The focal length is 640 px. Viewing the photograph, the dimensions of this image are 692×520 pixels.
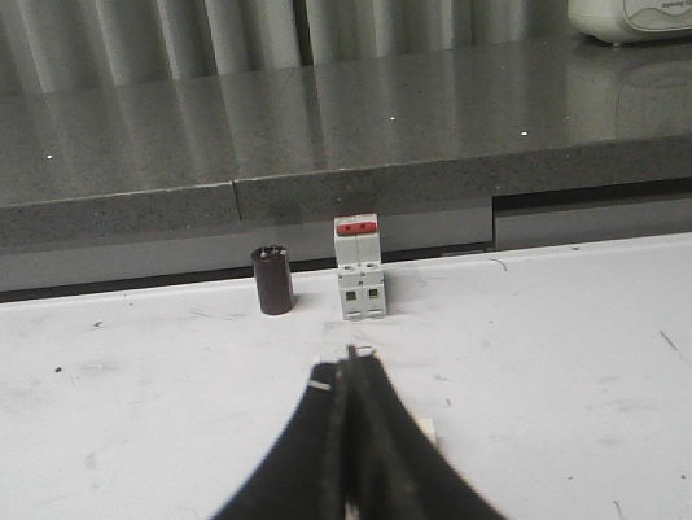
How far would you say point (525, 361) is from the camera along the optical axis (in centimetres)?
43.8

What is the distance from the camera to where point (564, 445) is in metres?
0.366

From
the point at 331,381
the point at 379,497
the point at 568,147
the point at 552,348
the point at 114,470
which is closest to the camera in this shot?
the point at 379,497

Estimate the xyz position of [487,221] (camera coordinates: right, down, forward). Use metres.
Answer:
(0.130, -0.036, 0.587)

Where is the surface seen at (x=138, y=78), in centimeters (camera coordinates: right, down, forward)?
(-38.5, -33.6, 116.9)

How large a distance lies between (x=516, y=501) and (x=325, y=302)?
0.246 meters

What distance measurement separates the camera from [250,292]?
572mm

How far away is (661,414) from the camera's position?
0.379 meters

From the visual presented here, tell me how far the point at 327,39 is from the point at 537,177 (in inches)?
27.34

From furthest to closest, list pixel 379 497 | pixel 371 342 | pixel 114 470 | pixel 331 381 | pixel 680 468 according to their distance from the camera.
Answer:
pixel 371 342 > pixel 114 470 > pixel 680 468 > pixel 331 381 > pixel 379 497

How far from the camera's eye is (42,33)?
112.5 centimetres

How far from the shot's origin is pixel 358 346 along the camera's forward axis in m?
0.476

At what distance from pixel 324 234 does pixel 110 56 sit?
0.759 m

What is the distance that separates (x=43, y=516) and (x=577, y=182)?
1.539 feet

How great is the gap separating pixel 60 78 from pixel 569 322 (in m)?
1.046

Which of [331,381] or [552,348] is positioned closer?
[331,381]

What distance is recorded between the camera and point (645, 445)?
359 millimetres

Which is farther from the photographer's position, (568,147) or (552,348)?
(568,147)

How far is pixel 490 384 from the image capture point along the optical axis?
0.420 meters

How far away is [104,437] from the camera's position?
1.364 feet

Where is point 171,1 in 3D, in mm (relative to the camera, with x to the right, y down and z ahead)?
(-306, -452, 1105)

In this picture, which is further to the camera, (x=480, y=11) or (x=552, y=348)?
(x=480, y=11)

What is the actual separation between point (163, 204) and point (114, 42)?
70.3 centimetres
